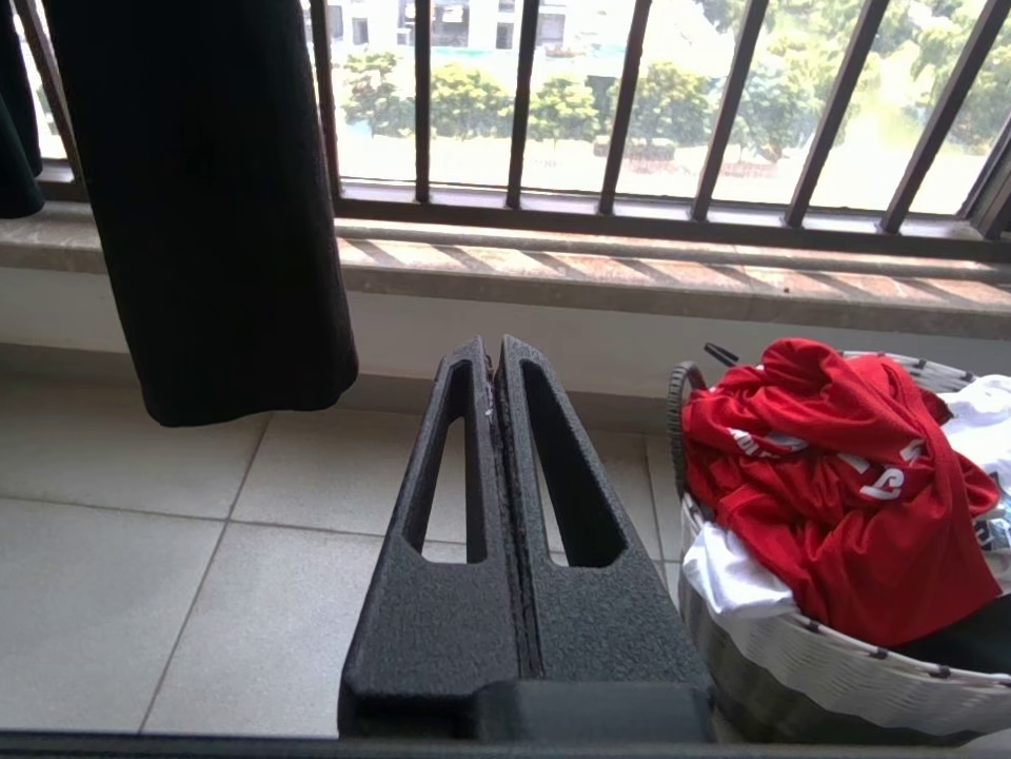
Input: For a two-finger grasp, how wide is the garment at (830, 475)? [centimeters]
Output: Side to side, the width of the garment at (830, 475) is about 16 centimetres.
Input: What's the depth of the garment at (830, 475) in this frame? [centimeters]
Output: The garment at (830, 475) lies at roughly 49 centimetres from the camera.
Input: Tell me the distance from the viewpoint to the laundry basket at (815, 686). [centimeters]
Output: The range from the camera to the laundry basket at (815, 686) is 53 centimetres.
